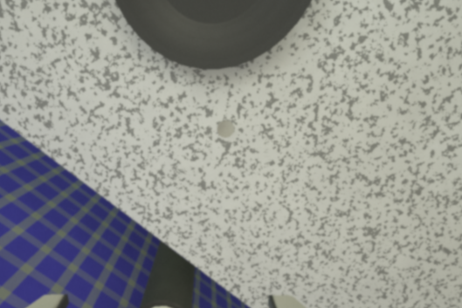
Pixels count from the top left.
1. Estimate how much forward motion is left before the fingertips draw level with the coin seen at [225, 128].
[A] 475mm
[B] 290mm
[B] 290mm
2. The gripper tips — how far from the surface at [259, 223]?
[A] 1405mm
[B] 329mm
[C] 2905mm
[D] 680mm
[B] 329mm
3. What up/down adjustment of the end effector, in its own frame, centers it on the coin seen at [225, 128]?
up by 17mm
